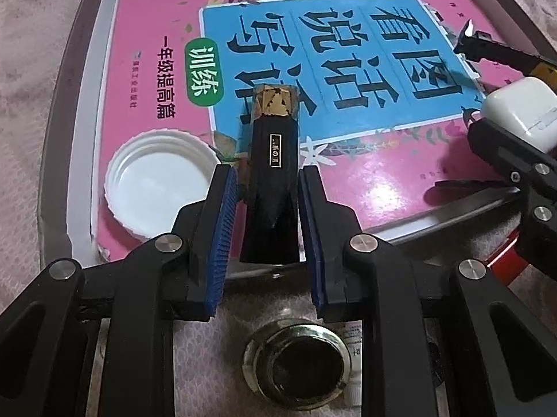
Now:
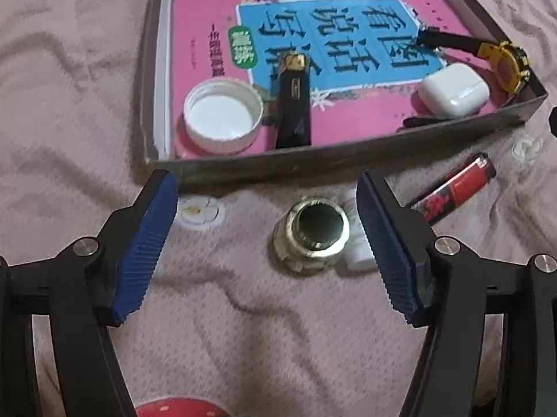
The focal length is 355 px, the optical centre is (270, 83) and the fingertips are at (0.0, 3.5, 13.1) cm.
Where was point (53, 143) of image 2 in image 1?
out of view
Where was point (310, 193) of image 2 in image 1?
[295, 304]
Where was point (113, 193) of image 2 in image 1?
[7, 293]
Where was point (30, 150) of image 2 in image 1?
out of view
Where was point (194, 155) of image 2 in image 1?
[120, 249]
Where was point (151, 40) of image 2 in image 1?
[72, 66]
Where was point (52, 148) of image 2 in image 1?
out of view
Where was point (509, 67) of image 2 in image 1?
out of view
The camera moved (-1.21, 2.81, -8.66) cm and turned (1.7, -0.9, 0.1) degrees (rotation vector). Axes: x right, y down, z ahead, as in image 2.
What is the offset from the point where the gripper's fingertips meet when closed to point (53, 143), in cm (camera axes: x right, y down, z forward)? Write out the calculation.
Match in image 1: out of view, so can't triangulate
Estimated depth: about 20.2 cm
Right of the camera: about -14.4 cm
Down from the camera: about 4.0 cm
From the fingertips = (right, down, depth) - fingertips = (-14.4, 4.0, 20.2) - (0.0, 3.5, 13.1) = (-14.4, 0.5, 7.1) cm
Between the fingers? no
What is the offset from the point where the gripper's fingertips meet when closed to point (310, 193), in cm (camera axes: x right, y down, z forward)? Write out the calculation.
Match in image 1: (295, 304)
Lens distortion: too large to triangulate
Estimated depth: about 21.1 cm
Right of the camera: about 2.5 cm
Down from the camera: about 6.8 cm
From the fingertips = (right, down, depth) - fingertips = (2.5, 6.8, 21.1) - (0.0, 3.5, 13.1) = (2.5, 3.3, 8.0) cm
Between the fingers? no
